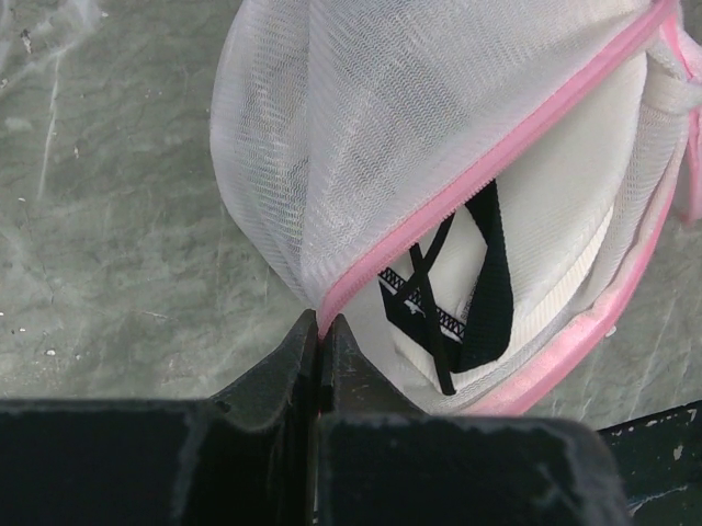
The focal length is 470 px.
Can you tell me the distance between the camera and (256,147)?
153 mm

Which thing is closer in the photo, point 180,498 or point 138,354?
point 180,498

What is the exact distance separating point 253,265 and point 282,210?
3.43 inches

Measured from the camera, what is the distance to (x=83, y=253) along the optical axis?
0.673 feet

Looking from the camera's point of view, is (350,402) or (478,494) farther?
(350,402)

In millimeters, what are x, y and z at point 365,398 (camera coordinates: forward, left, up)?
(81, -2, -23)

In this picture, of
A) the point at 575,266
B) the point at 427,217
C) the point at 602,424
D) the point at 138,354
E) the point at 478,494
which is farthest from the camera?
the point at 602,424

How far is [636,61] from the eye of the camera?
0.476 feet

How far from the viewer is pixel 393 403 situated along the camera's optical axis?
0.257 feet

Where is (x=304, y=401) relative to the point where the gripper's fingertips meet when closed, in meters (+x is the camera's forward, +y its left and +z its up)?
(-0.070, 0.000, -0.005)

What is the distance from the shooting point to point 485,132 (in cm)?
12.4

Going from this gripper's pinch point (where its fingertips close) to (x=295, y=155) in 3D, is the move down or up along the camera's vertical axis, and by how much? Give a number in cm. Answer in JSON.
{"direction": "up", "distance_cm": 5.2}

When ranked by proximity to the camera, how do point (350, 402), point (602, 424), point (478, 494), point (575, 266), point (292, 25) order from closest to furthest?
point (478, 494) < point (350, 402) < point (292, 25) < point (575, 266) < point (602, 424)

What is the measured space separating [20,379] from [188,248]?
0.305 feet

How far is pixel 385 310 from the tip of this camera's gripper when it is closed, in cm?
3.7

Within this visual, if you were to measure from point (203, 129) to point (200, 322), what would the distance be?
9.0cm

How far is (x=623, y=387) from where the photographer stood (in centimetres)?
32.7

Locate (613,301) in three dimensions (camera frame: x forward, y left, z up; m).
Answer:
(0.201, -0.111, -0.017)

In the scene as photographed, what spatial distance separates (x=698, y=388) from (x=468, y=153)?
1.138ft

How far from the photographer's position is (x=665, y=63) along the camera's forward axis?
150 mm

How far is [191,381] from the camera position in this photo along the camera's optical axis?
0.756ft

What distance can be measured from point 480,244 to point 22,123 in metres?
0.190

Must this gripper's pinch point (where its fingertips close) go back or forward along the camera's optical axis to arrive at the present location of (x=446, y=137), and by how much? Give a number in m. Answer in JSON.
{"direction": "back", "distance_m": 0.023}

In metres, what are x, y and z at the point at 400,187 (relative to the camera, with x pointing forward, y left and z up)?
(0.126, -0.013, 0.020)

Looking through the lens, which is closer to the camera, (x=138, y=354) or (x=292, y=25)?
(x=292, y=25)

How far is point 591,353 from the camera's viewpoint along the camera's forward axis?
31.2 centimetres

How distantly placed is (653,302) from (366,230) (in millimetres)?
285
